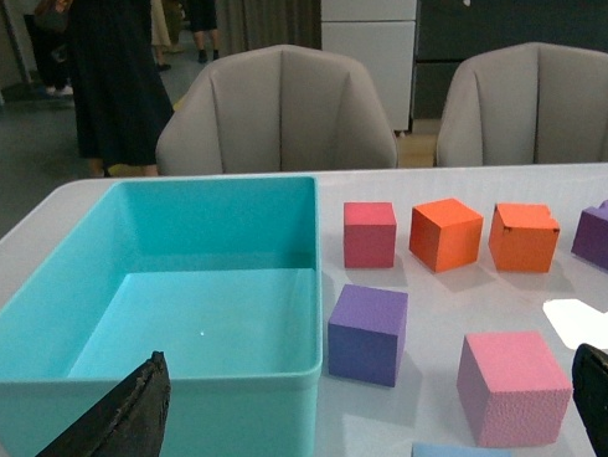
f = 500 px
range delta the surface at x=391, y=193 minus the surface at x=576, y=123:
-23 centimeters
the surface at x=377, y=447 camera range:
37 centimeters
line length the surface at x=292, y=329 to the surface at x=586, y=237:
37 centimeters
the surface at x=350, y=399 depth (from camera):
42 centimeters
